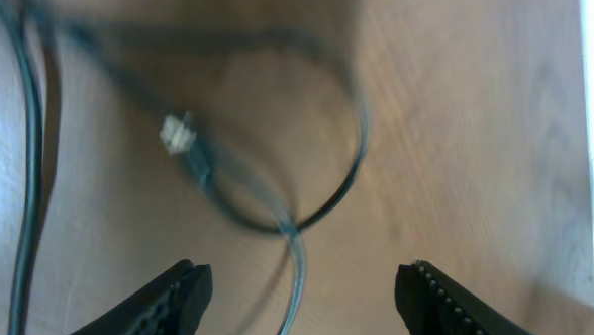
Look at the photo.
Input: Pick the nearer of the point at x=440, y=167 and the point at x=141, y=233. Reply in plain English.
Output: The point at x=141, y=233 sits closer.
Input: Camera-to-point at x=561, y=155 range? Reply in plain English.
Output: Approximately 442 mm.
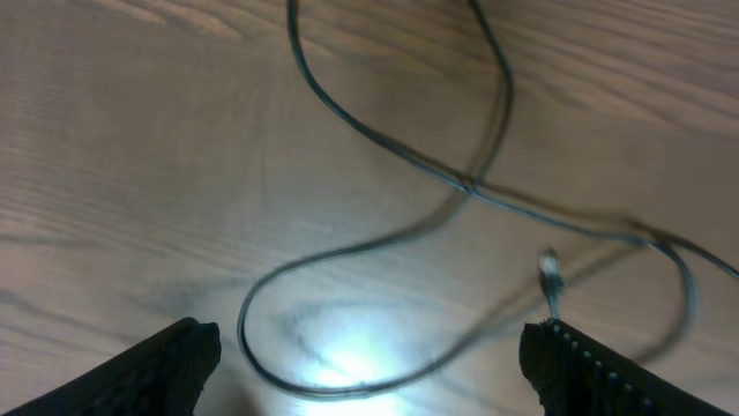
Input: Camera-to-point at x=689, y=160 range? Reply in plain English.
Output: Approximately 298 mm.
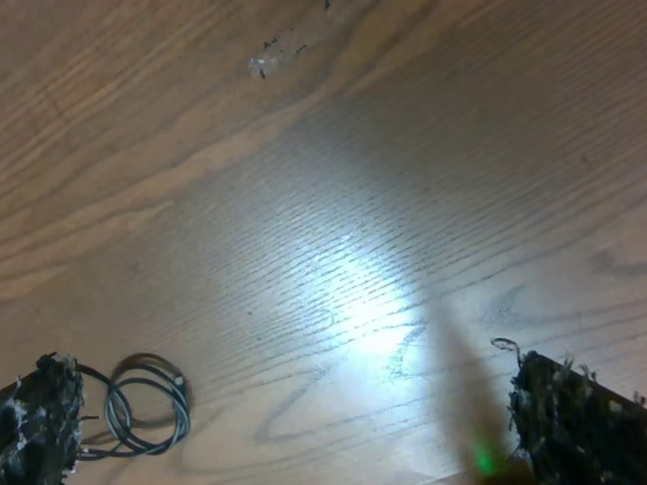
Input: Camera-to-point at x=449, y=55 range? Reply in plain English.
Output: Approximately 267 mm.
